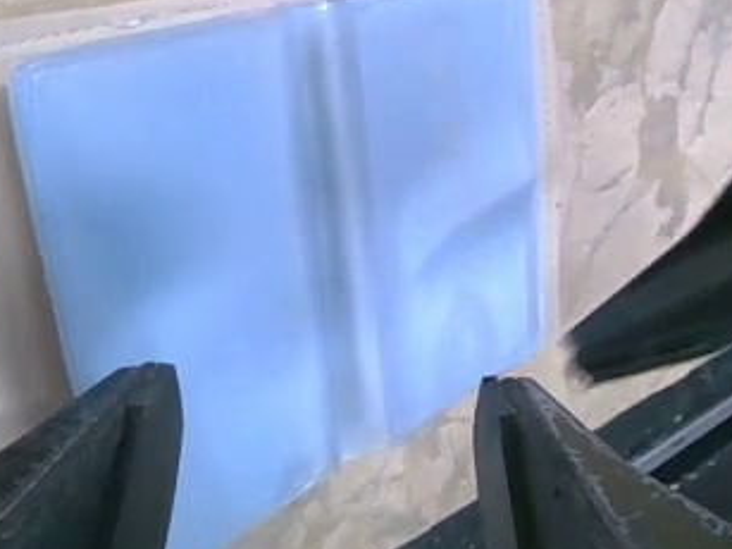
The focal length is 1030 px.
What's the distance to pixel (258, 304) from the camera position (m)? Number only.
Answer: 0.200
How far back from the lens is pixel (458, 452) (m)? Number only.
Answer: 0.265
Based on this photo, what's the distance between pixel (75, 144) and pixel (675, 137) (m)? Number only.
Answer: 0.211
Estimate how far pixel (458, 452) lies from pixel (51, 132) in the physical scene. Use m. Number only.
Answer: 0.143
